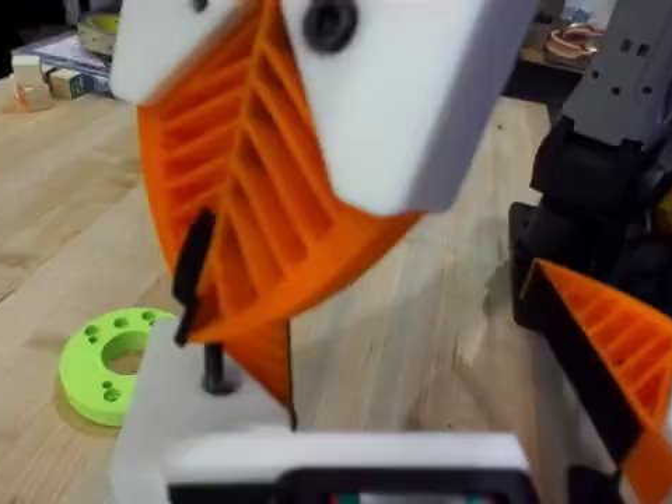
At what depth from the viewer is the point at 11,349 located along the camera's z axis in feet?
1.076

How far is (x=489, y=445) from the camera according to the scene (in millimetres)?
89

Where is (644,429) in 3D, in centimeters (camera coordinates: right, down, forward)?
(8.0, 4.6, 14.1)

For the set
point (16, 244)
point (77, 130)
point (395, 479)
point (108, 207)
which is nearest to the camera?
point (395, 479)

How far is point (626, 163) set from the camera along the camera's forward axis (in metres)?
0.391

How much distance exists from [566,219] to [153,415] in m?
0.392

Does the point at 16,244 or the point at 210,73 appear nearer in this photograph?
the point at 210,73

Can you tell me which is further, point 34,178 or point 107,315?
point 34,178

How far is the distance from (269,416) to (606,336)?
0.421 ft

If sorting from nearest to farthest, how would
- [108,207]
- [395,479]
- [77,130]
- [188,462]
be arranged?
[395,479] → [188,462] → [108,207] → [77,130]

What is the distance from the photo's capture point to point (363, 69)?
0.098 metres

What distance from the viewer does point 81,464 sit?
276 millimetres

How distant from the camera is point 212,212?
0.147 meters

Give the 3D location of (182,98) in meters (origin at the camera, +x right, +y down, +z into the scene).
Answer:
(-0.043, -0.043, 0.139)

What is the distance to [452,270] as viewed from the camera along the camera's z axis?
48.0 centimetres

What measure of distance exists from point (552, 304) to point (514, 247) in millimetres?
314

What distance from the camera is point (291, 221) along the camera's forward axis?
12.1 centimetres

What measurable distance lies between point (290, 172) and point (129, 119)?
0.592 m

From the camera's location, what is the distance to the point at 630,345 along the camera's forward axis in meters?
0.194

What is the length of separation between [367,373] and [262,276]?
0.258 m

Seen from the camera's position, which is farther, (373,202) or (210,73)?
(210,73)

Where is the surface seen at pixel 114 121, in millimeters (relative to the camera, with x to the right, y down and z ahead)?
(-280, -166, 624)

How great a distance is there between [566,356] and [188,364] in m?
0.139
